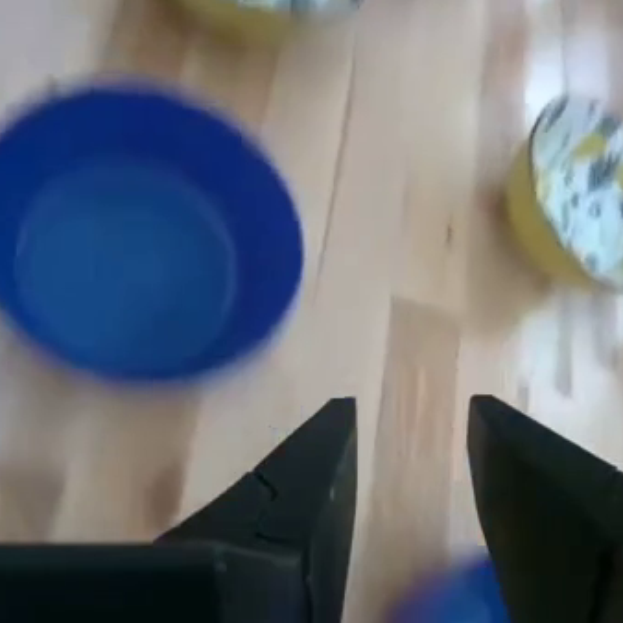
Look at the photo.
Is the cream floral mini bowl located at (587, 187) closest to the right or left edge of the photo? -> Right.
If the image were flipped top to bottom before planning, on which side, right or left, would the blue bowl located at (135, 235) appear? -> Left.
